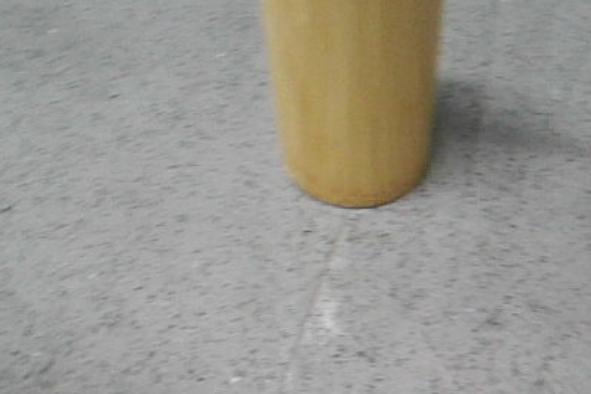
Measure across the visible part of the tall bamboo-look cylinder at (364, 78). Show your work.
Physical size ≈ 7.4 cm
Edges: (272, 78), (435, 78)
Apparent size = 435 − 272 = 163 px
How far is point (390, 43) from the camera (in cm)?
29.4
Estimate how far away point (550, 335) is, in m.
0.333
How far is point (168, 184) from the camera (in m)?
0.382
